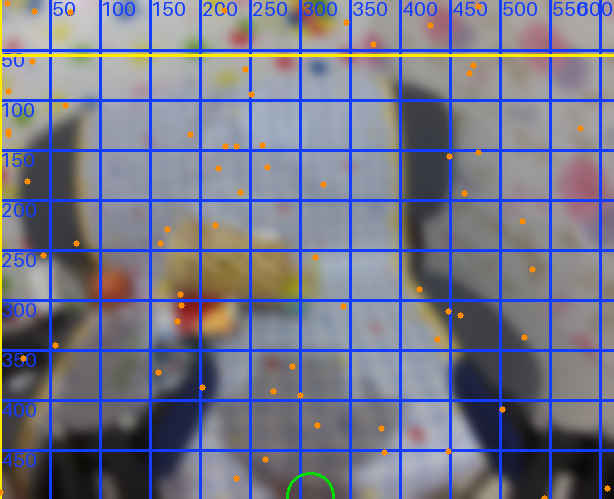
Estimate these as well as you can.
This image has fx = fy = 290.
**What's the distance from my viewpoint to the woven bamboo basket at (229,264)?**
30.9 centimeters

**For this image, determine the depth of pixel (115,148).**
40.0 centimeters

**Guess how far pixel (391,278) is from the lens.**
49.9 centimeters

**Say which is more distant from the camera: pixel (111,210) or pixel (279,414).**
Pixel (111,210)

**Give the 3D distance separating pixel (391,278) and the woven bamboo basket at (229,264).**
30.3 centimeters

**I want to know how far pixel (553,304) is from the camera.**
41.2 centimeters

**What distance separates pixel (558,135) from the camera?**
34.2 centimeters

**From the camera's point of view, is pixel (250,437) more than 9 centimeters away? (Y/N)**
Y

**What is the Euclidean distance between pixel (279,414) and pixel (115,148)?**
47.7 centimeters

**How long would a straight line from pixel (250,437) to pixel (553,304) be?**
57.5 centimeters

